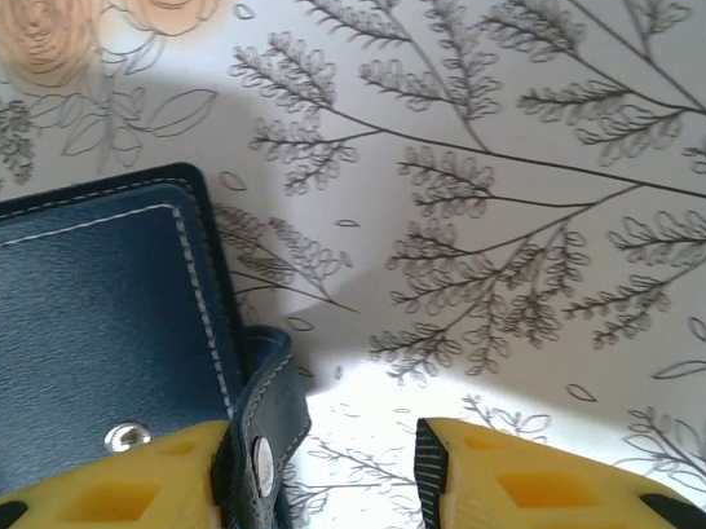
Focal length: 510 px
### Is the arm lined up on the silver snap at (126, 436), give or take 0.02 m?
no

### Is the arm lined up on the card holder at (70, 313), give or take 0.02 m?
no

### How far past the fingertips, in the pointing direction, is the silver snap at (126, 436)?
0.009 m

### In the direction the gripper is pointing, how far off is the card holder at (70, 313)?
0.015 m

